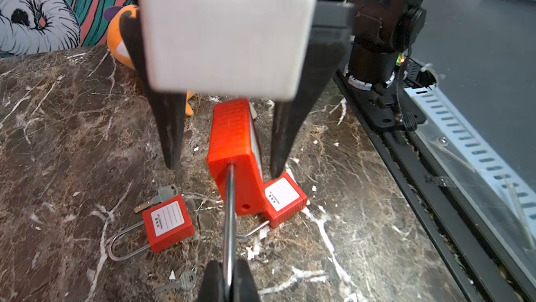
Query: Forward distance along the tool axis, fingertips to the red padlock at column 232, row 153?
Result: roughly 0.038 meters
